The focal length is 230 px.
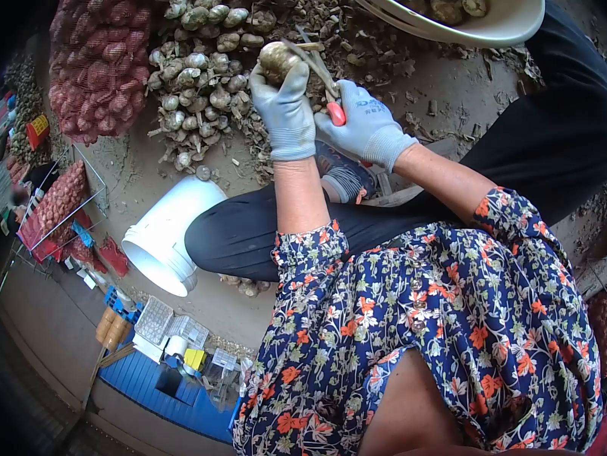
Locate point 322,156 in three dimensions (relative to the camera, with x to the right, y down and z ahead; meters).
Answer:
(0.046, -0.180, 0.572)

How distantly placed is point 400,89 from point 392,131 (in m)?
0.287

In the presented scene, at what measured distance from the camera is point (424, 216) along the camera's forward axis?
0.326 m

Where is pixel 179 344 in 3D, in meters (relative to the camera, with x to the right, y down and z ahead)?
(-1.685, 1.506, 2.507)

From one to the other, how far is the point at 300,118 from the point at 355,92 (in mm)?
83

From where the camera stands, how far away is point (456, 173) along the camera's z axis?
22.7cm

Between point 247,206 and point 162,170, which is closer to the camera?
point 247,206

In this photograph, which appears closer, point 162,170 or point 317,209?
point 317,209

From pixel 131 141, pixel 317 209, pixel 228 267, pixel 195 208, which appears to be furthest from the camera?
pixel 131 141

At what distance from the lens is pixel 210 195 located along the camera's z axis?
755mm

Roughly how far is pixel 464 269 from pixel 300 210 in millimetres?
214

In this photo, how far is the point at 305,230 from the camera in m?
0.321

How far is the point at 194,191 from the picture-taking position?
0.751m

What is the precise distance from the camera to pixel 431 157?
24.0 centimetres

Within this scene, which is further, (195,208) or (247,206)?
(195,208)

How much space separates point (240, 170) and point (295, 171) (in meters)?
0.516

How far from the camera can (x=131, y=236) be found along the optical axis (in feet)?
1.968

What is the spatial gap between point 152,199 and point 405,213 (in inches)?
47.30

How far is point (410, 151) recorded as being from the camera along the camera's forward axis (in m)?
0.248

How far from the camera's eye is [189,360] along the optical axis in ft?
15.354

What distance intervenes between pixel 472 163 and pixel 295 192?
9.97 inches

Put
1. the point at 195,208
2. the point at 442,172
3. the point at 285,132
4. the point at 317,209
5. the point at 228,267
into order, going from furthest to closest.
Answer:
the point at 195,208 > the point at 228,267 > the point at 317,209 > the point at 285,132 > the point at 442,172

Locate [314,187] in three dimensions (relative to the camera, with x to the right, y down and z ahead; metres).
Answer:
(0.015, -0.056, 0.319)
